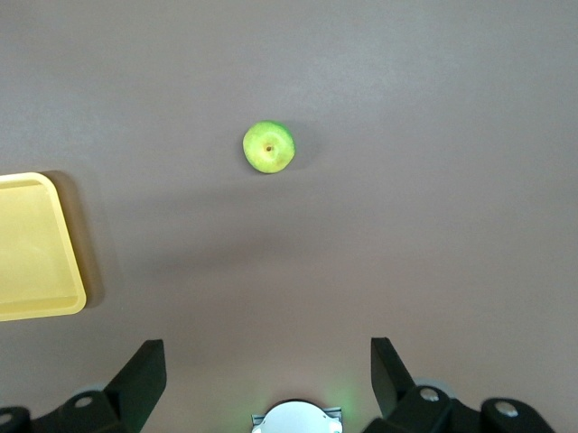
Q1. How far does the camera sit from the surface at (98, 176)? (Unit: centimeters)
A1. roughly 60.5 cm

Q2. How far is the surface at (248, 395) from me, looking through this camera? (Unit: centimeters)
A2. roughly 71.4 cm

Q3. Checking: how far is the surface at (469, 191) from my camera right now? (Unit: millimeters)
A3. roughly 599 mm

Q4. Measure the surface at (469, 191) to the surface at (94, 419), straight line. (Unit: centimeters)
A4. roughly 62.8 cm

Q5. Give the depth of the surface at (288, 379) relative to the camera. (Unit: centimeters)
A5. roughly 70.2 cm

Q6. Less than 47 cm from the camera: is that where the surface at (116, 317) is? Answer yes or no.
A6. no

